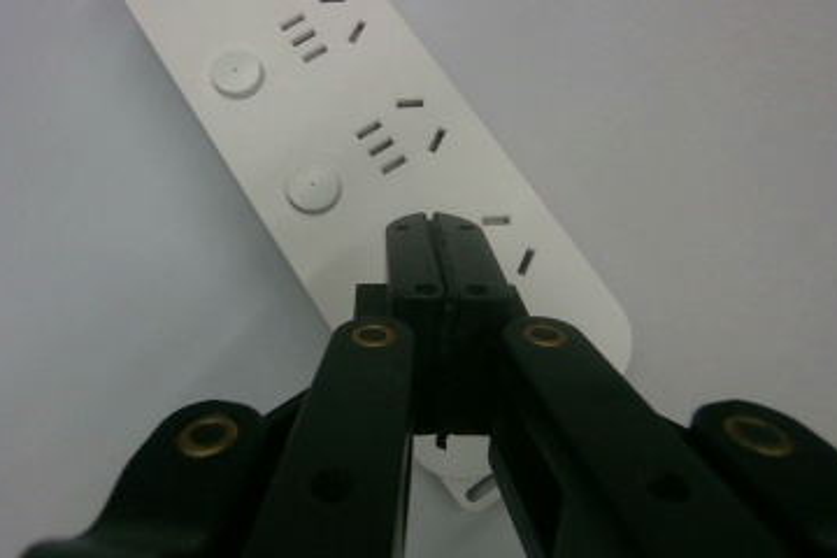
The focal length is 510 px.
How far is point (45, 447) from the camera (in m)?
0.15
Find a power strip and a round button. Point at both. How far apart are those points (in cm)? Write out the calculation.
Power strip: pixel (356, 145), depth ≈ 14.3 cm
Round button: pixel (235, 73), depth ≈ 14.6 cm
Difference across the image ≈ 4.2 cm
Depth difference = 14.6 - 14.3 = 0.3 cm
Total distance = √(difference across the image² + depth difference²) = √(4.2² + 0.3²) = 4.2 cm
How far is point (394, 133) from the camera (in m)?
0.14
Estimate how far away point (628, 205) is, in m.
0.17
